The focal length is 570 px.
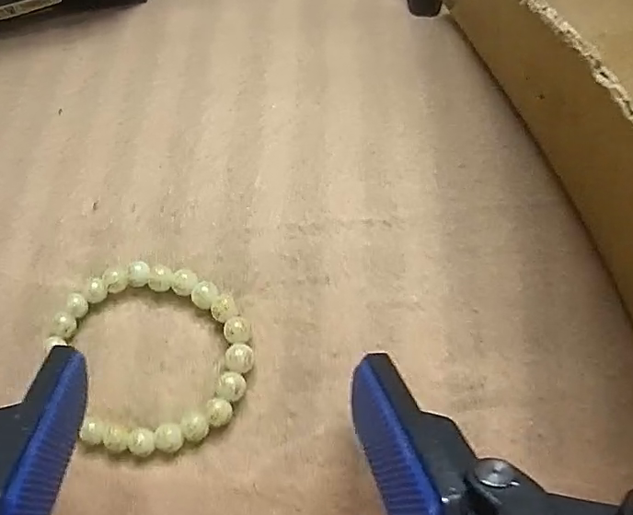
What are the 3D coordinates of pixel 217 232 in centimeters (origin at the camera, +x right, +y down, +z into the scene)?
(-2.9, -0.7, 16.5)

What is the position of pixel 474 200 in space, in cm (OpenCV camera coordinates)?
(4.6, -1.6, 16.0)

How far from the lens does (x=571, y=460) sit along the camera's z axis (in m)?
0.13

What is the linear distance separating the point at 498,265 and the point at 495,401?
0.04 metres

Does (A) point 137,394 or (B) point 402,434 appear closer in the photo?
(B) point 402,434

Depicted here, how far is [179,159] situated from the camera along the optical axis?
0.585 ft

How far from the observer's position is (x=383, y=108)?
178mm

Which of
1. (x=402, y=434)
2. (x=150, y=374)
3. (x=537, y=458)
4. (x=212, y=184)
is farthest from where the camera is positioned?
(x=212, y=184)

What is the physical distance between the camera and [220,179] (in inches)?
6.83

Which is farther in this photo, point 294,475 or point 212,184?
point 212,184

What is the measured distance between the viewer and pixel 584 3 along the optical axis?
0.18 meters

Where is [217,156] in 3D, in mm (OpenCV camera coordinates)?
(-31, -32, 177)

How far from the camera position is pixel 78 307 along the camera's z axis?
0.16 m

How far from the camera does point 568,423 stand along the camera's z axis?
131 mm

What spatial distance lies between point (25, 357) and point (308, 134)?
11.3cm

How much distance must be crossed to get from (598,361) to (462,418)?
4.0cm

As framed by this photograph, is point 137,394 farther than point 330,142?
No

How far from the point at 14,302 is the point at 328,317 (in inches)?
3.94

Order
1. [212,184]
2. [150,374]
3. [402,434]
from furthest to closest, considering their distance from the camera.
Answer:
1. [212,184]
2. [150,374]
3. [402,434]

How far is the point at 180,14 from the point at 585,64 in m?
0.17

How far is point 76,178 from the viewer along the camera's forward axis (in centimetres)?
18.0

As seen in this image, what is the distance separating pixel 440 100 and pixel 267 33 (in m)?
0.07

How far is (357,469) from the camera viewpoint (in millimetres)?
133
